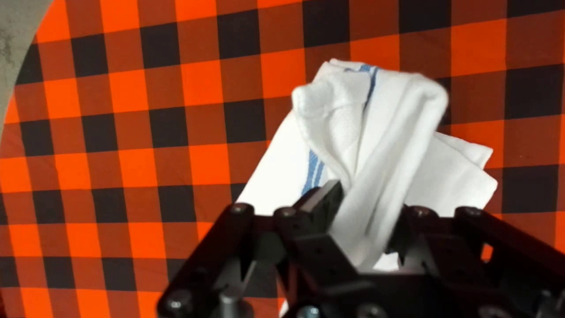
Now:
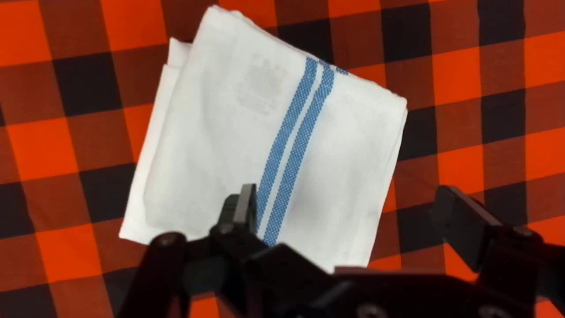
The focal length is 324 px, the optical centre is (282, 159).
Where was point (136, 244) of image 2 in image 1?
hidden
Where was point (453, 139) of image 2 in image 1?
out of view
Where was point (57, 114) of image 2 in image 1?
[222, 141]
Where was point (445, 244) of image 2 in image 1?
hidden
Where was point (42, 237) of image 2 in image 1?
[200, 225]
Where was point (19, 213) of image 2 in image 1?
[189, 207]
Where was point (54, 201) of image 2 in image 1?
[211, 202]
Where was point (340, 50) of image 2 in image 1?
[455, 106]
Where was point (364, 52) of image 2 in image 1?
[479, 109]
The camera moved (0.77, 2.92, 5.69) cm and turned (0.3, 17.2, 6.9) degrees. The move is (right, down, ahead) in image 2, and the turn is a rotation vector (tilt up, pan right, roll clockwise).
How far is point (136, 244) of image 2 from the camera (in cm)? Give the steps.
Same point in image 1: hidden, so can't triangulate
Estimated depth ≈ 25.7 cm
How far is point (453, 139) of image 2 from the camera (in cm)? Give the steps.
Same point in image 1: out of view, so can't triangulate
Estimated depth ≈ 27.6 cm
